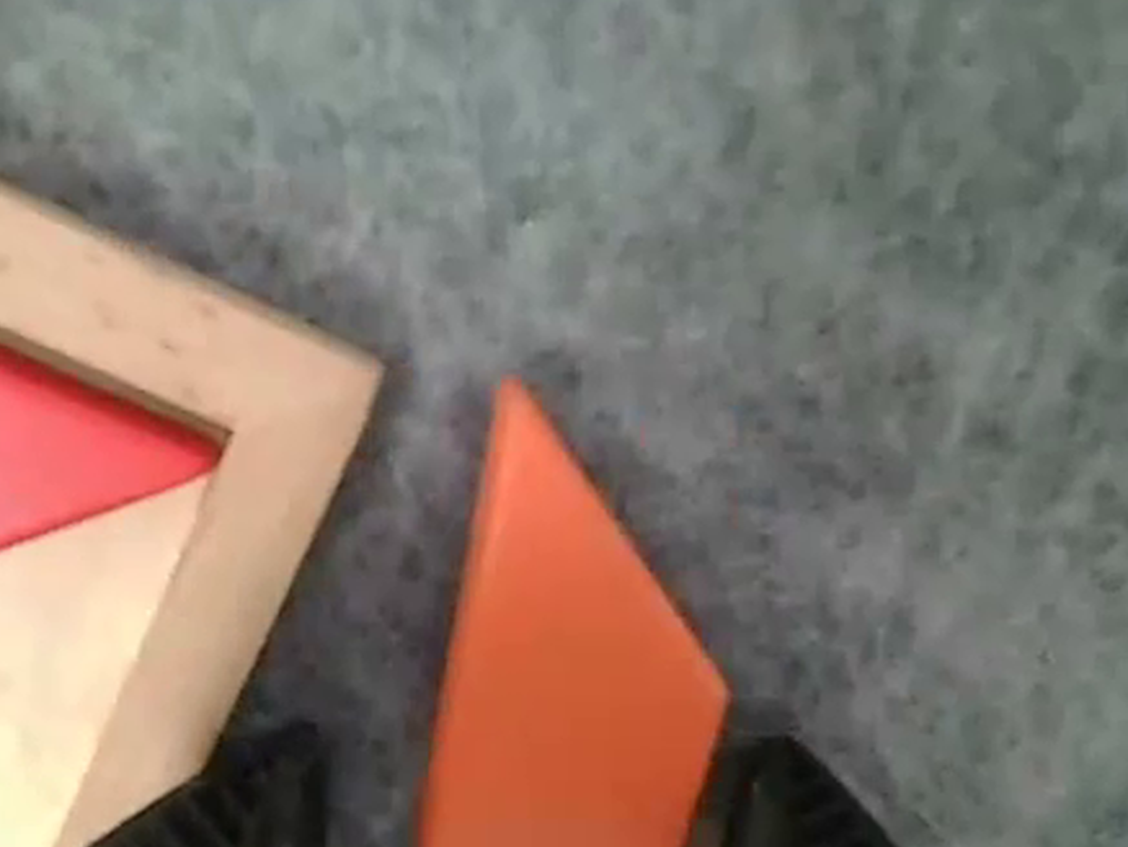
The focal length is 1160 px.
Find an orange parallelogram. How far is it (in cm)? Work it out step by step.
Location: (566, 732)
Endpoints: (440, 713), (711, 767)
Span in pixels = √((711 − 440)² + (767 − 713)²) = 276 px
Physical span ≈ 2.7 cm
Depth = focal length × physical span ÷ span in pixels = 1160 × 2.7 ÷ 276 = 11.3 cm
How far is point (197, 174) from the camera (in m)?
0.101
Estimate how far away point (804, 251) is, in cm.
10.2
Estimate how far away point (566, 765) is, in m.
0.109
